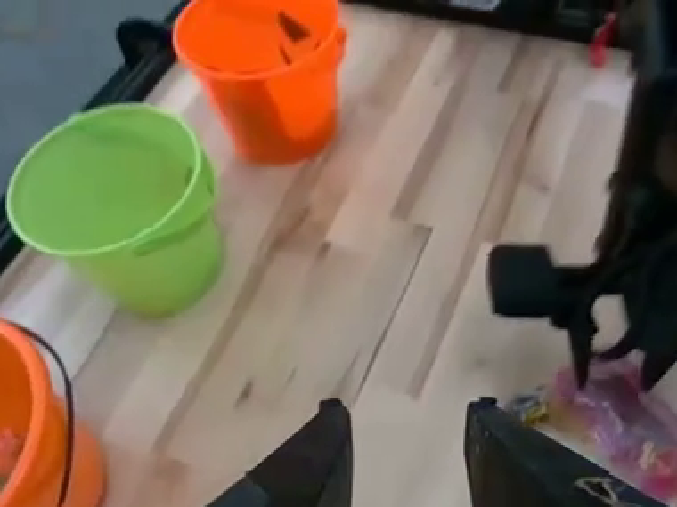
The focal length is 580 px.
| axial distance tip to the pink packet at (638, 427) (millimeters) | 260 |
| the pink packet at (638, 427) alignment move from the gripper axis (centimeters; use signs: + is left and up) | -18.7, -15.0 |
